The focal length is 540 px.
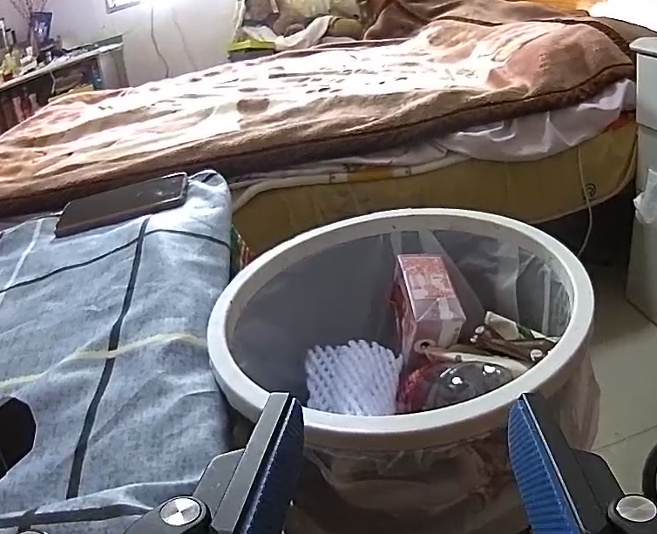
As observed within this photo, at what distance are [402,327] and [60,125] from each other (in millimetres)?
1585

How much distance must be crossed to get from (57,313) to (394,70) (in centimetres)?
130.2

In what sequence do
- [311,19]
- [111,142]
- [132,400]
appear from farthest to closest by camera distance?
[311,19] > [111,142] > [132,400]

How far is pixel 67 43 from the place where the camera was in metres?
2.661

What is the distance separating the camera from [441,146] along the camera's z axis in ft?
3.011

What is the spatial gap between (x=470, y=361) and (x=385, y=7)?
212.5 centimetres

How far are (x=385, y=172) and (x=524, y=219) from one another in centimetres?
28.9

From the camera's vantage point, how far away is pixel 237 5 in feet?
8.846

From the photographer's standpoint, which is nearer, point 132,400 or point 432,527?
point 432,527

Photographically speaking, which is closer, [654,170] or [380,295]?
[380,295]

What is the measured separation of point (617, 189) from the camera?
0.944 meters

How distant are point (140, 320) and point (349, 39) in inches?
96.05

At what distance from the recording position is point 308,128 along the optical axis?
3.107 feet

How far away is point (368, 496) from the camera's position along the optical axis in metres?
0.248

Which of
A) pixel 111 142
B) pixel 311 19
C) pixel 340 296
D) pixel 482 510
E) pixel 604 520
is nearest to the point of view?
pixel 604 520

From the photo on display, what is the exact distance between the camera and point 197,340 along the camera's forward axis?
1.102 ft

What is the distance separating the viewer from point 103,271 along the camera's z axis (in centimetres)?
43.8

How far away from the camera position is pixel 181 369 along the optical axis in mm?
310

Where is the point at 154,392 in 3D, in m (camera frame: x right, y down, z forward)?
(-0.100, 0.070, 0.288)

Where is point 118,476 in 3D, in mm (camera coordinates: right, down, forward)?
(-105, 100, 235)

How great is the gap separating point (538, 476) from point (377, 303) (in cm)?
34.7

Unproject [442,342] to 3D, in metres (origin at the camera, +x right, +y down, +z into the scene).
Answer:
(0.079, 0.053, 0.370)

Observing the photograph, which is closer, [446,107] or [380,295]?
[380,295]
